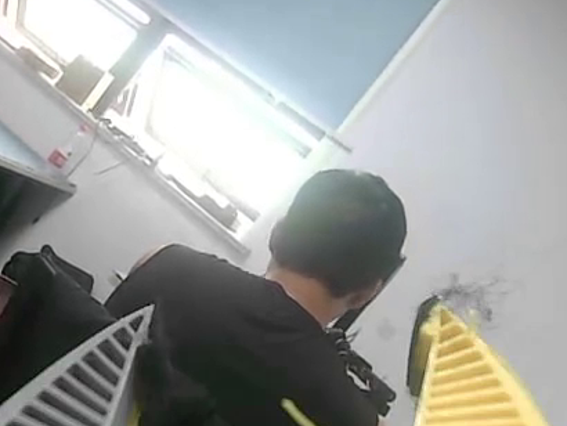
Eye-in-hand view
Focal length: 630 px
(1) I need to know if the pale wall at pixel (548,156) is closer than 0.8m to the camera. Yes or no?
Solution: no
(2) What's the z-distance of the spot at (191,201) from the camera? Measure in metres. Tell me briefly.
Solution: Roughly 1.74m.
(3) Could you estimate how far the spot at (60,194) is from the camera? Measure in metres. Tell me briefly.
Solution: Roughly 1.82m.
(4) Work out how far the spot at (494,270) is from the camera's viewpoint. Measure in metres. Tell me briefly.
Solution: About 1.62m from the camera.
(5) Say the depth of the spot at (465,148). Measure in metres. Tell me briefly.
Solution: Looks like 1.67m.
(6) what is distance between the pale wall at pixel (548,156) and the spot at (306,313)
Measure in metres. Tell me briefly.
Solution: Approximately 1.09m.
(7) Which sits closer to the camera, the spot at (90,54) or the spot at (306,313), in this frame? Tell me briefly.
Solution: The spot at (306,313) is nearer.
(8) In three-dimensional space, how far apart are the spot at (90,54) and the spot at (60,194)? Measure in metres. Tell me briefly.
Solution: Straight line: 0.46m.
